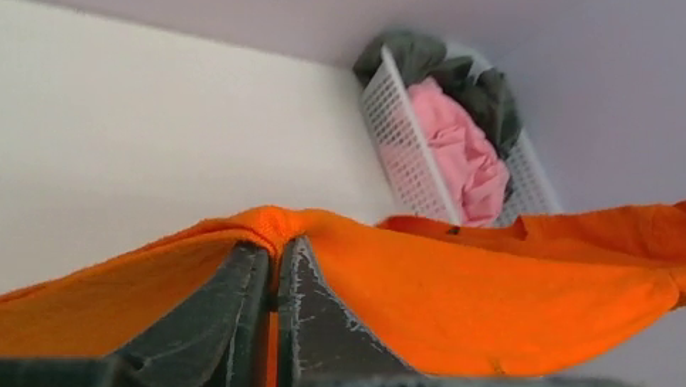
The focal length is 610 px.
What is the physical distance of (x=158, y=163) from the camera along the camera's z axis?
62.6cm

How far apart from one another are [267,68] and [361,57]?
154mm

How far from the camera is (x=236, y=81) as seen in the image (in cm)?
74.9

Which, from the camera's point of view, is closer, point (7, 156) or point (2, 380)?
point (2, 380)

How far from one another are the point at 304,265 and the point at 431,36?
805 mm

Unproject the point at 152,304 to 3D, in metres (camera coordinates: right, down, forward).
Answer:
(-0.045, 0.026, 0.145)

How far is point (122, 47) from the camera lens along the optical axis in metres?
0.656

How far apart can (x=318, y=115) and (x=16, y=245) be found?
0.430m

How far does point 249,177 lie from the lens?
2.296ft

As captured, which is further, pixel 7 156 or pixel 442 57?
pixel 442 57

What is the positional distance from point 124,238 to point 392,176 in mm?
393

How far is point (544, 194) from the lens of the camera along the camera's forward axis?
925mm

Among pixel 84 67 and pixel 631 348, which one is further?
pixel 631 348

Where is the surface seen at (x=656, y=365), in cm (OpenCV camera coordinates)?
(40.2, 21.9, 82.0)

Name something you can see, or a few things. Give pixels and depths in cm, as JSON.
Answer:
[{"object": "basket", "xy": [402, 132], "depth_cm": 80.3}, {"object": "pink shirt", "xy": [460, 153], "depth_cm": 83.2}, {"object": "grey shirt", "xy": [423, 58], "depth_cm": 85.9}]

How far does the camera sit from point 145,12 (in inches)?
26.26

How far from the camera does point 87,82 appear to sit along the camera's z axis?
1.999 feet

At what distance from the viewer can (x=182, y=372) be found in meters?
0.070
